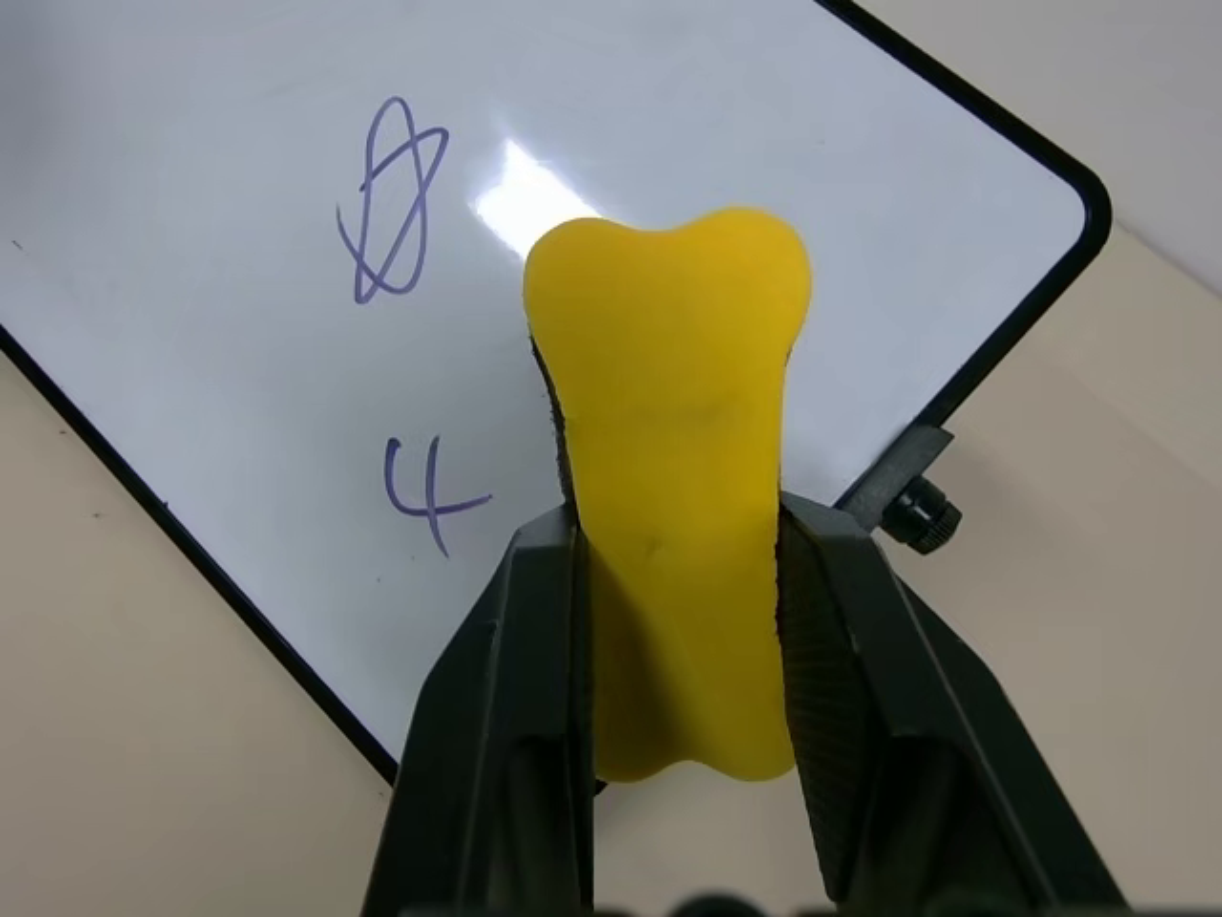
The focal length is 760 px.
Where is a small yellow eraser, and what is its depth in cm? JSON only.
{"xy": [663, 333], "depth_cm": 8.6}
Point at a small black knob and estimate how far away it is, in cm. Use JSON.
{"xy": [923, 520], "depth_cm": 14.8}
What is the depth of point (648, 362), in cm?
8.7
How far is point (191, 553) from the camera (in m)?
0.18
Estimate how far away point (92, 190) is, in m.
0.19
